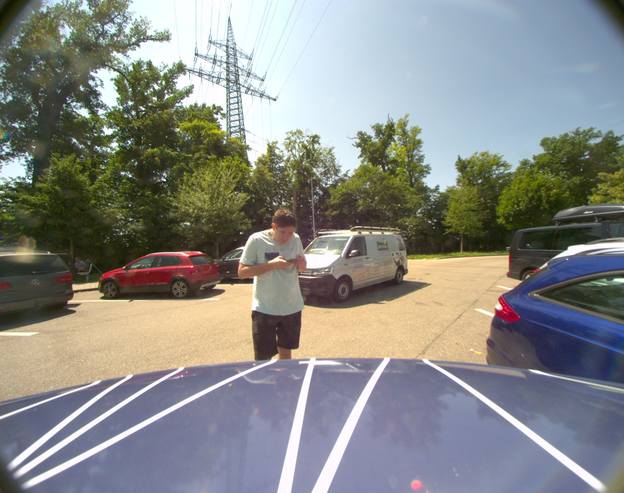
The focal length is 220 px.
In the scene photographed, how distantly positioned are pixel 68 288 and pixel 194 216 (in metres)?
13.9

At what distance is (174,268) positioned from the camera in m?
6.88

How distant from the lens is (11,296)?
4.83m

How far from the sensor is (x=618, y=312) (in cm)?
123

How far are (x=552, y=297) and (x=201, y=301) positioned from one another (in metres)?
7.67

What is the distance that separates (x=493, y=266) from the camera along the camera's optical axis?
559 inches

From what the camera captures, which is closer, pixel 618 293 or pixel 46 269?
pixel 618 293

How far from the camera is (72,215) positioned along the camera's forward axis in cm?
1152

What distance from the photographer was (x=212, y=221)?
16.6 metres

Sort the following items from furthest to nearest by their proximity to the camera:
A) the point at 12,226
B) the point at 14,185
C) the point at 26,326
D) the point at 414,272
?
the point at 14,185
the point at 12,226
the point at 414,272
the point at 26,326

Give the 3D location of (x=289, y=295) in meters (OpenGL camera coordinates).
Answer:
(-0.21, -0.42, -1.97)

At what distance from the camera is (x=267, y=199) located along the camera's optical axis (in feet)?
81.6

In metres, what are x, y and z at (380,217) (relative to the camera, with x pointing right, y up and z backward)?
(9.12, 4.27, -29.76)

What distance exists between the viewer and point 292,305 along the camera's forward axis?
6.52 ft

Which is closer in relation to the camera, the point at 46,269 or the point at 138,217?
the point at 46,269

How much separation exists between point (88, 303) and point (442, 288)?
1206 centimetres

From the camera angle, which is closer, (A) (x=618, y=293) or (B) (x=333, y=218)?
(A) (x=618, y=293)

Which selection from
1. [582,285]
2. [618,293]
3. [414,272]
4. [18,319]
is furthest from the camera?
[414,272]

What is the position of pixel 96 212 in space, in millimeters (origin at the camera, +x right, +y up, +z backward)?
(-12649, 2106, -12799)

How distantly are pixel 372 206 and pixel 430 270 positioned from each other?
53.8ft

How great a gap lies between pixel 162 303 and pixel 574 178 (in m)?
68.3

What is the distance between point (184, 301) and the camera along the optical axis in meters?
6.75

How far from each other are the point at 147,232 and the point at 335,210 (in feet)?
67.0
